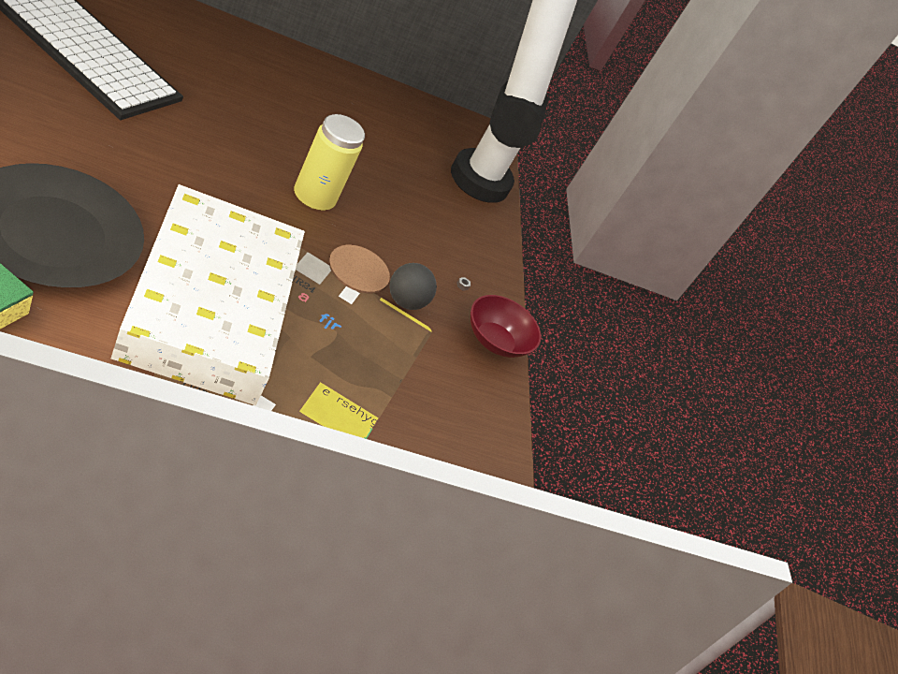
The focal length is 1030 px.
Estimate how far from the lens the ball at (x=412, y=285) is.
(A) 1.5 m (B) 1.0 m (C) 0.6 m
A
Tell me the distance from the viewpoint to the coaster at (x=359, y=269).
(A) 2.5 m (B) 1.6 m (C) 3.9 m (D) 1.0 m
B
I wonder if the jar at (x=329, y=162) is further away from the camera than the spot at pixel (x=770, y=446).
(A) Yes (B) No
B
Let me know the depth of the spot at pixel (x=94, y=91).
(A) 2.9 m (B) 1.6 m
B
How far do you reckon the jar at (x=329, y=162) is from the spot at pixel (x=57, y=270)?
(A) 0.4 m (B) 0.1 m (C) 0.8 m (D) 0.2 m
A
